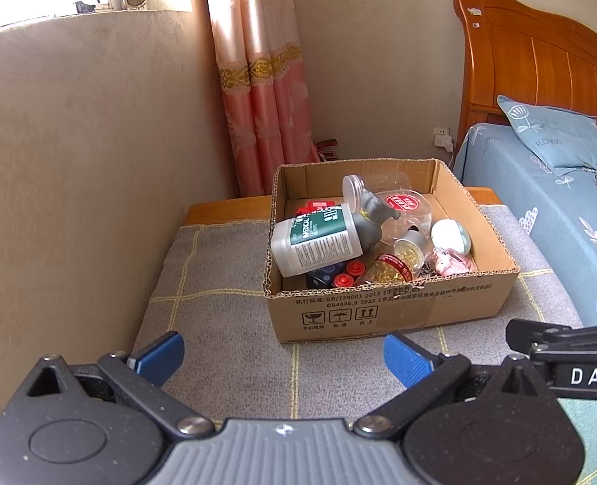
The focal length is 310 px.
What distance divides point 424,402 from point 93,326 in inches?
12.34

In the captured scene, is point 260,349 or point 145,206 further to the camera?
point 145,206

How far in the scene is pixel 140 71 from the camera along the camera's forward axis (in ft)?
1.15

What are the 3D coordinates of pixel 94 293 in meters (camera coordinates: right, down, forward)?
(-0.213, 0.050, 0.268)

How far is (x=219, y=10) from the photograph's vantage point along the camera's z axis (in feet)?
1.64

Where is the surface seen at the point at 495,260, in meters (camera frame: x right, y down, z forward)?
(0.218, 0.017, 0.290)

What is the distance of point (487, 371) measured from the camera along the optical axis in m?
0.08

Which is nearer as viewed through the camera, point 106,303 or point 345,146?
point 106,303

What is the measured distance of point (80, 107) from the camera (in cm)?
24.0

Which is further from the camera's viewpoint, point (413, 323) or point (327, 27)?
point (327, 27)

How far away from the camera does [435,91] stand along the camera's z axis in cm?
119.9

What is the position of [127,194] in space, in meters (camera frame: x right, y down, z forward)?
(-0.214, -0.063, 0.343)

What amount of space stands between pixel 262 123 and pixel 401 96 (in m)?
0.87

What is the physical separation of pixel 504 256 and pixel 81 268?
17.07 inches

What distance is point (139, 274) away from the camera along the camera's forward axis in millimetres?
359

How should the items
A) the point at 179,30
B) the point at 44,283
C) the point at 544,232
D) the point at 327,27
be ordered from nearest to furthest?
the point at 44,283 → the point at 179,30 → the point at 544,232 → the point at 327,27

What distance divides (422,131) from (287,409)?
1425 millimetres

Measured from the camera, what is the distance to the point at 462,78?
3.721 ft

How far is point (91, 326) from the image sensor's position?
10.05 inches

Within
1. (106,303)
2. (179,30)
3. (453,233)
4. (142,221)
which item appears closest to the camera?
(106,303)

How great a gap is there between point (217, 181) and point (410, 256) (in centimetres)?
52.4

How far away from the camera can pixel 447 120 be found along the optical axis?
1284mm

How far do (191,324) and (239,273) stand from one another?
8.8cm
